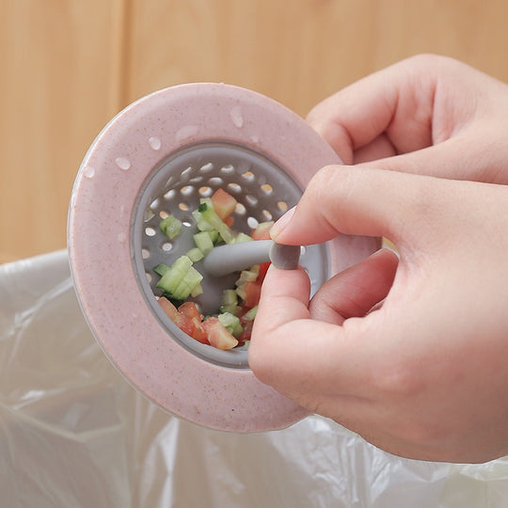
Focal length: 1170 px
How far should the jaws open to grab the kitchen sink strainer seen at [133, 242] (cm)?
10 centimetres

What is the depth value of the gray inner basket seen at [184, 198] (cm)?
40 centimetres

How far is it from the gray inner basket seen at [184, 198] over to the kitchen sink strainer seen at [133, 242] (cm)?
5 centimetres

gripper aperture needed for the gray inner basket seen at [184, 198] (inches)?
3 inches

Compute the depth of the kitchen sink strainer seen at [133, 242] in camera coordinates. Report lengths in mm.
355 millimetres

